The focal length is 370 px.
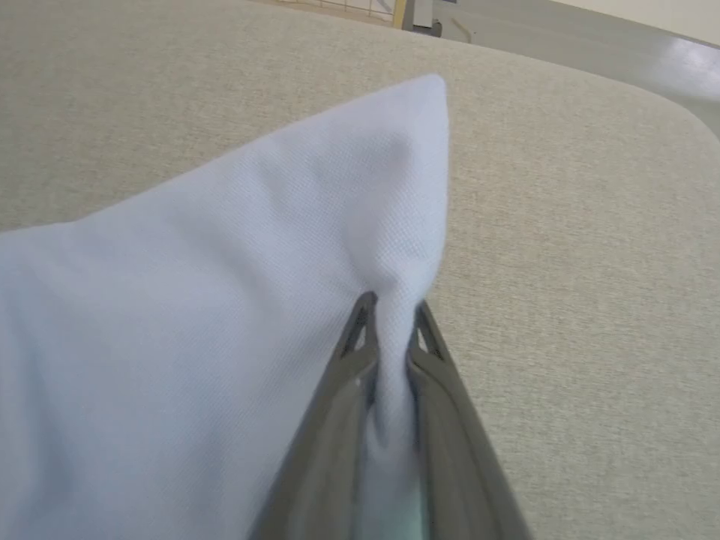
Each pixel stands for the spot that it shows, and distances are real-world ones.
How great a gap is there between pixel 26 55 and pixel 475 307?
0.323 meters

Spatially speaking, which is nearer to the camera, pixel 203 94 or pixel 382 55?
pixel 203 94

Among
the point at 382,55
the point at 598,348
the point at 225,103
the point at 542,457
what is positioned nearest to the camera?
the point at 542,457

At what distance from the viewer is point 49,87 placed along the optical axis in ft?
0.752

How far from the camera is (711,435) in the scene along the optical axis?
0.187 metres

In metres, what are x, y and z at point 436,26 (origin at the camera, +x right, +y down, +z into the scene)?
(0.163, -0.509, 0.764)

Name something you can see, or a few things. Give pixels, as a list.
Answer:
- garment (196, 315)

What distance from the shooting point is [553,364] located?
0.192 m

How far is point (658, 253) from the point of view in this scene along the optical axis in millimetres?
227

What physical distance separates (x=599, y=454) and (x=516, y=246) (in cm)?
11.6

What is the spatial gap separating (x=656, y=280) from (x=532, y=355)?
0.342 ft

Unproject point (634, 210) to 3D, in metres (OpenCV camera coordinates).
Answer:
(0.184, -0.040, 0.238)

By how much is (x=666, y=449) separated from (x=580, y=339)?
0.230 feet

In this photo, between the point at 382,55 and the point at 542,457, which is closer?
the point at 542,457

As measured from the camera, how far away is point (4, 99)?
22.3cm

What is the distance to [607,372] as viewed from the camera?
0.195m

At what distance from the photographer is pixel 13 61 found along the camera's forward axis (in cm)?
23.7

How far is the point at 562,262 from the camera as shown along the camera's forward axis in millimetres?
215
